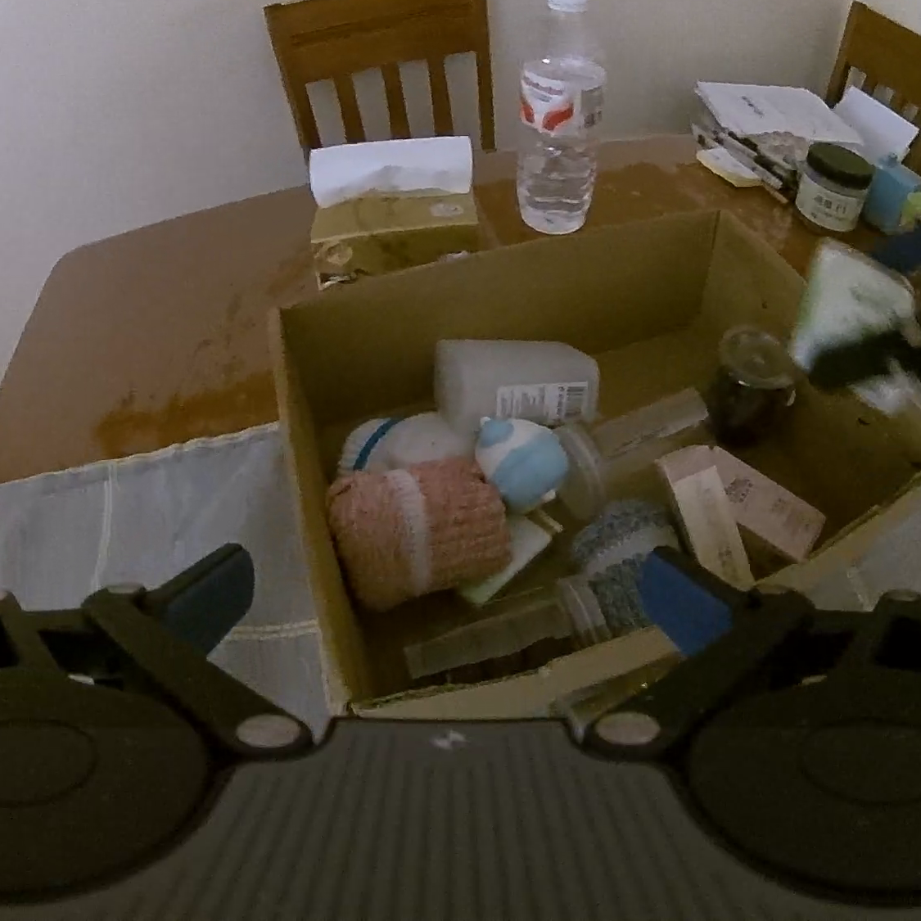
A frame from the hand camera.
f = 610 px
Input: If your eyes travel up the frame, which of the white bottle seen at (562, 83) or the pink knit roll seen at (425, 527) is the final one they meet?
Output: The white bottle.
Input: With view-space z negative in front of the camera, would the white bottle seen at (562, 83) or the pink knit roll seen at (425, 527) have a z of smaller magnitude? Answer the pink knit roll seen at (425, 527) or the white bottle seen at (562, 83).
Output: The pink knit roll.
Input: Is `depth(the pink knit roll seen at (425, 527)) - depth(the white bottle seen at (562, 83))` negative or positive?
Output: Negative.
